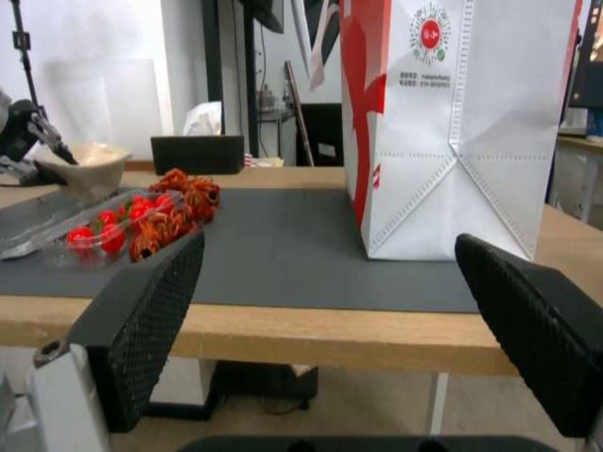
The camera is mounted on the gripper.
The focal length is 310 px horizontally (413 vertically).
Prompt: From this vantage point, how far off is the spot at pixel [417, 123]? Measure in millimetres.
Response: 335 mm

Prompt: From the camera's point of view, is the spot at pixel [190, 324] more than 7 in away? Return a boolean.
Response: True

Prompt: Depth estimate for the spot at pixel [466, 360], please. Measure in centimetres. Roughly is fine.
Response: 24 cm

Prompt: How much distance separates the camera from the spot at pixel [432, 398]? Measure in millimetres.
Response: 1002 mm

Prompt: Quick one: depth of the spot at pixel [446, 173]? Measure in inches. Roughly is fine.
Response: 14 in

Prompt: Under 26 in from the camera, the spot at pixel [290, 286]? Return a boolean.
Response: True

